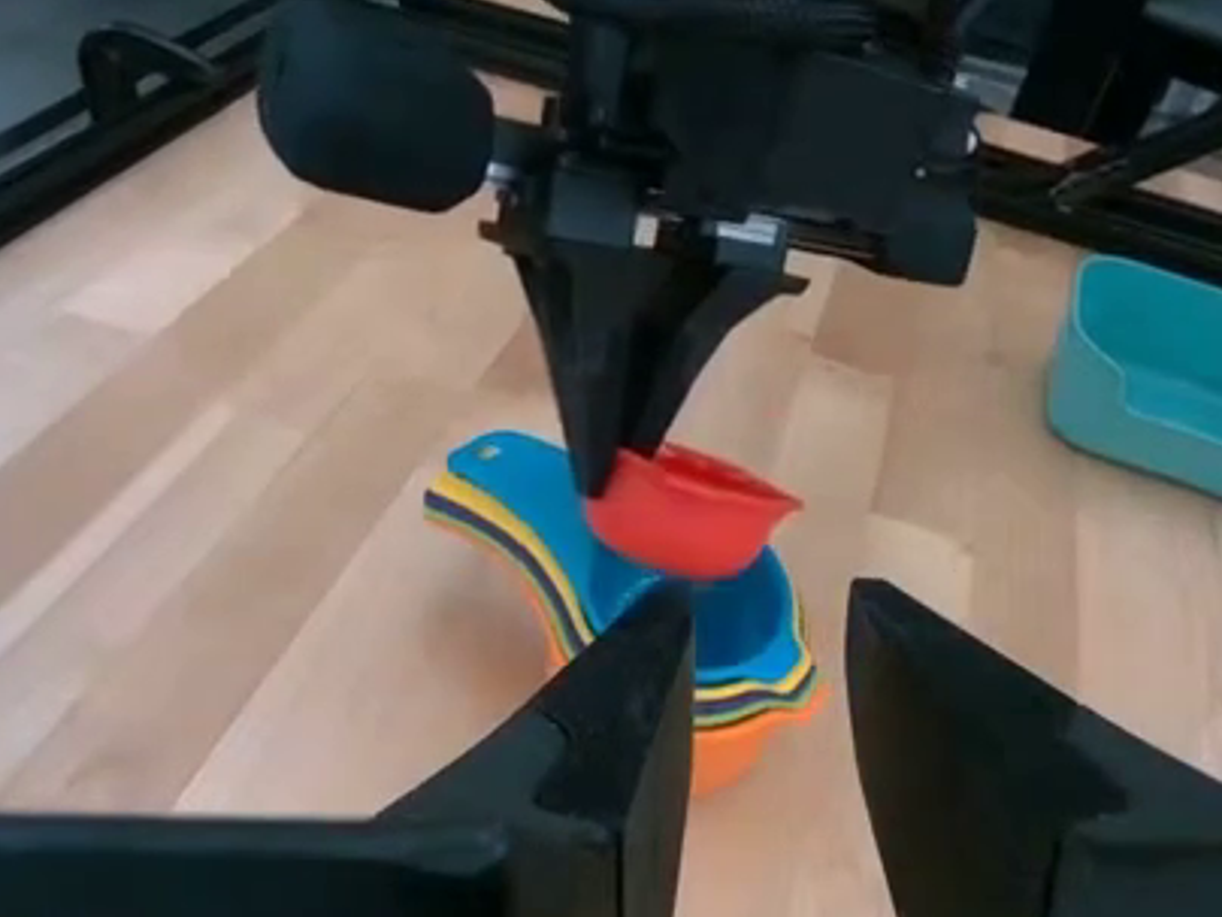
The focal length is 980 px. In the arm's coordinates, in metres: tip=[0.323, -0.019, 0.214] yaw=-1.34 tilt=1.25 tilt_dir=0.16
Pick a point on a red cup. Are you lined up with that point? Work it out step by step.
Red cup: pixel (682, 512)
Going straight down, the gripper lands: below the image
Error right in the image ~ 0.013 m
Error up in the image ~ 0.123 m
Image right, in the arm's axes = (cos(yaw), sin(yaw)) = (cos(-1.34), sin(-1.34)) = (0.229, -0.973)
Image up, in the arm's axes = (-sin(yaw), cos(yaw)) = (0.973, 0.229)
Move = error right * image right + error up * image up = 0.013 * (0.229, -0.973) + 0.123 * (0.973, 0.229) = (0.123, 0.016) m
New position = tip + move = (0.323, -0.019) + (0.123, 0.016) = (0.446, -0.003) m
Length of the move = sqrt(0.123**2 + 0.016**2) = 0.124 m
Lined up (within 0.02 m)? 0.124 >= 0.02, so no
